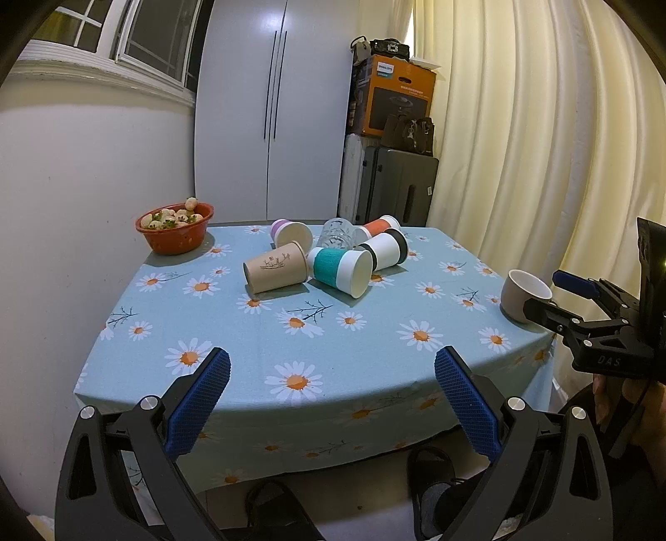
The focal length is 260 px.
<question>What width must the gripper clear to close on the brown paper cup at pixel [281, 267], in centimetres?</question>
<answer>It measures about 5.7 centimetres.</answer>
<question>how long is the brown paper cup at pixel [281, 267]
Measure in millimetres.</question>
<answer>My estimate is 95 millimetres.</answer>
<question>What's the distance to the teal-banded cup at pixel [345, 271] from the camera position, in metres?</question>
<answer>Roughly 0.375 metres from the viewpoint.</answer>
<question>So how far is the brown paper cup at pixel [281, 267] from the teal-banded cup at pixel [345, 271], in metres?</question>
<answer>They're about 0.096 metres apart.</answer>
